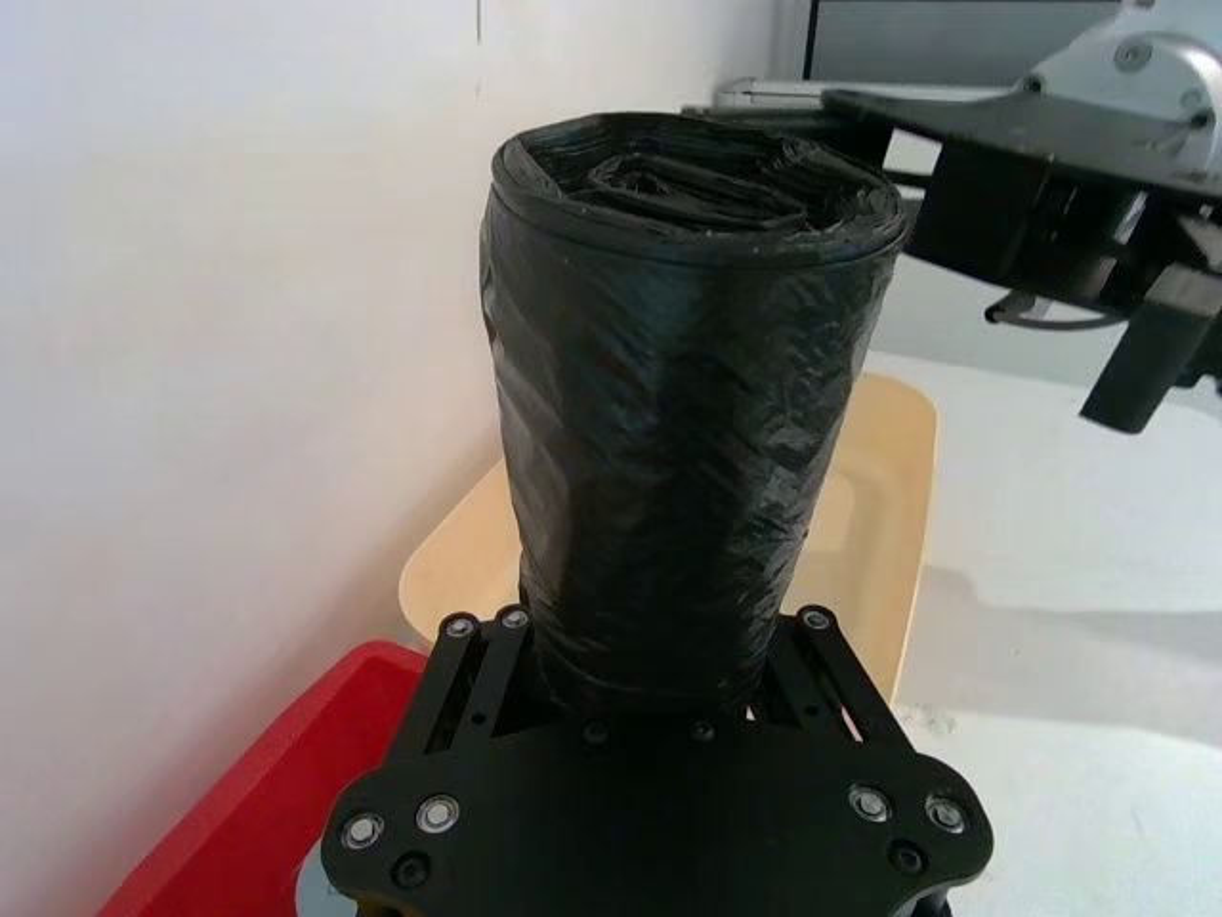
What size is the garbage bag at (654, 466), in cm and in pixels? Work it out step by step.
True span ≈ 9.2 cm
Endpoints: (616, 710), (709, 123)
Span in pixels = sqrt((709 - 616)^2 + (710 - 123)^2) = 594 px
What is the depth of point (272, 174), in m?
0.300
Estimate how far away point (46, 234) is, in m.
0.227
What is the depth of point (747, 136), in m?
0.109
